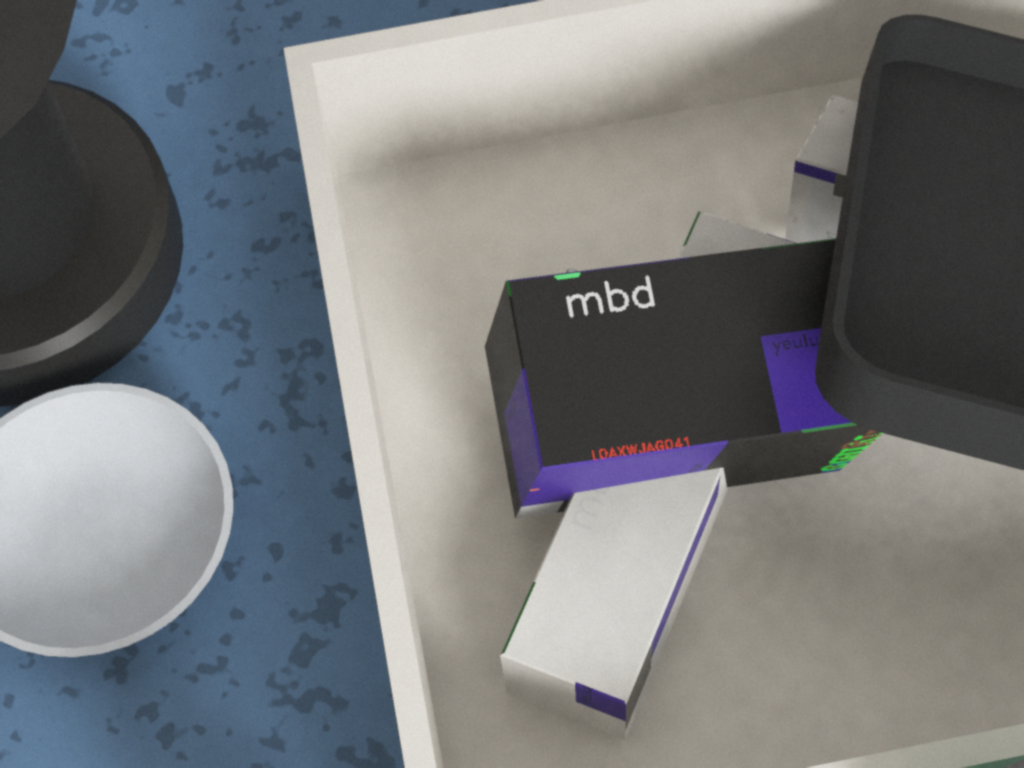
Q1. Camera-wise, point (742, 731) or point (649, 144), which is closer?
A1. point (742, 731)

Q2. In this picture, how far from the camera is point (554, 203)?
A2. approx. 28.8 in

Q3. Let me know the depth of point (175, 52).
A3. approx. 30.6 in

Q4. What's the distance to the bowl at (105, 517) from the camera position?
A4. approx. 26.7 in

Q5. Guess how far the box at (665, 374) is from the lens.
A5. approx. 23.7 in

